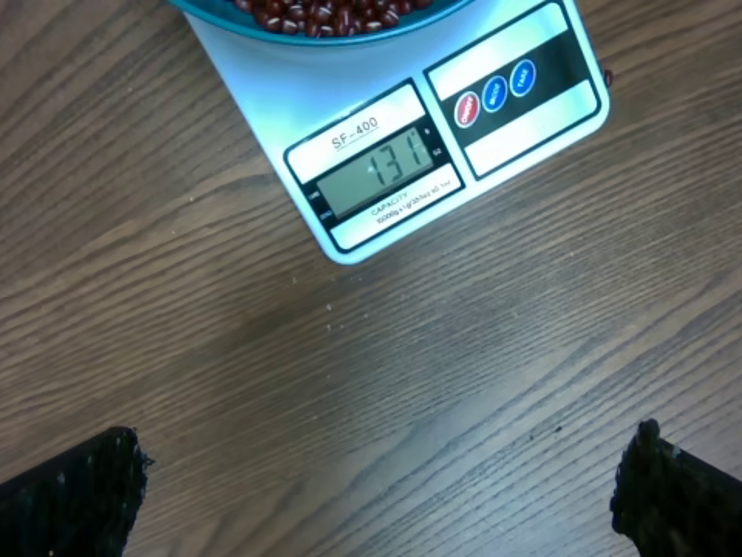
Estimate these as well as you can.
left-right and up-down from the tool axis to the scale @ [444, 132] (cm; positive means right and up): [2.5, 3.1]
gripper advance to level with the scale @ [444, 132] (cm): 16.8
